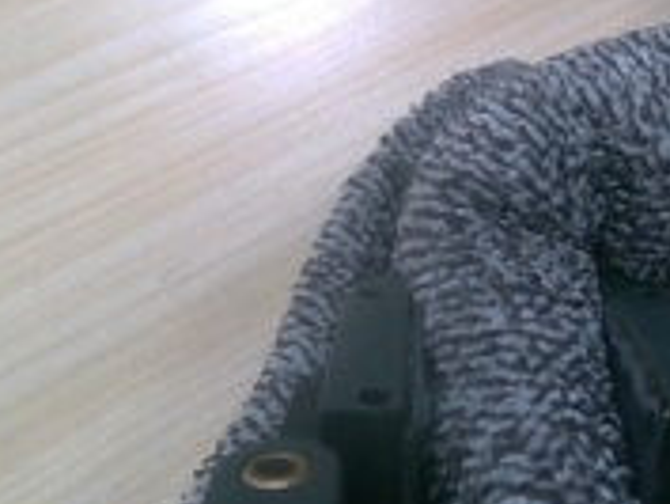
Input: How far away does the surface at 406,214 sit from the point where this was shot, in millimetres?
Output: Approx. 99 mm
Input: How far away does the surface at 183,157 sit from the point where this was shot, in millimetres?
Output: Approx. 193 mm
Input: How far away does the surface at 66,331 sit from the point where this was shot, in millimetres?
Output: Approx. 169 mm
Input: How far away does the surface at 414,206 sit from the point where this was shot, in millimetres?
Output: Approx. 98 mm
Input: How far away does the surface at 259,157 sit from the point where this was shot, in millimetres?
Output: Approx. 191 mm
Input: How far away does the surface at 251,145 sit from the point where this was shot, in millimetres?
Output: Approx. 193 mm
